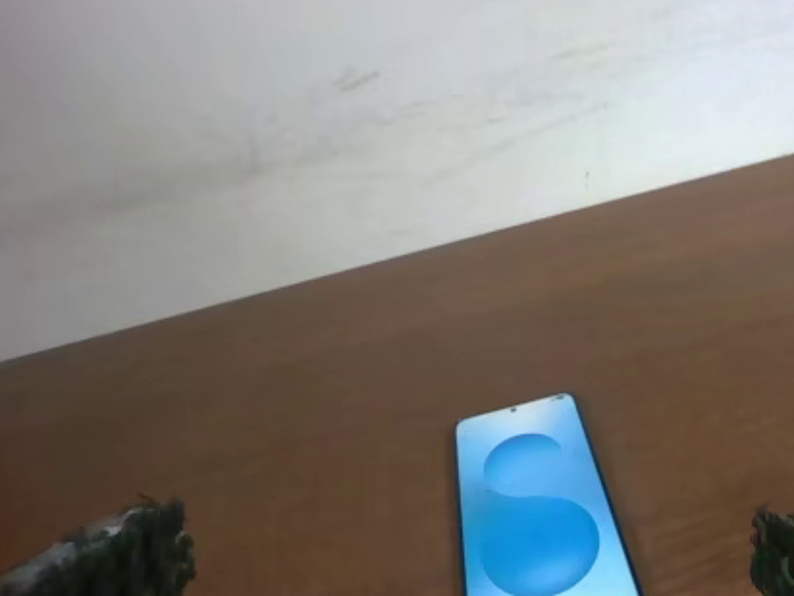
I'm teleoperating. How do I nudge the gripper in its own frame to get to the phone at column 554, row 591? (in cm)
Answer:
right by 3, down by 15, forward by 12
